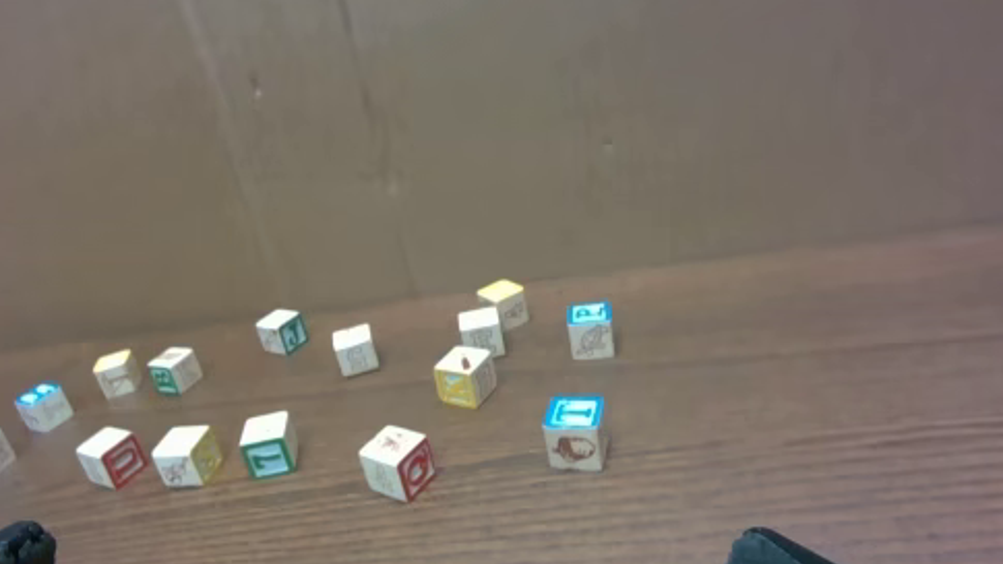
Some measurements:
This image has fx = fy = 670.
Query: The grape-picture cube @ (187, 453) width? Use a full sentence.
Result: The width of the grape-picture cube @ (187, 453) is 4.6 cm.
Query: The blue-faced cube @ (571, 422) width? Use a full sentence.
Result: The width of the blue-faced cube @ (571, 422) is 3.4 cm.
Query: The wooden cube @ (398, 463) width? Use a full sentence.
Result: The width of the wooden cube @ (398, 463) is 4.5 cm.
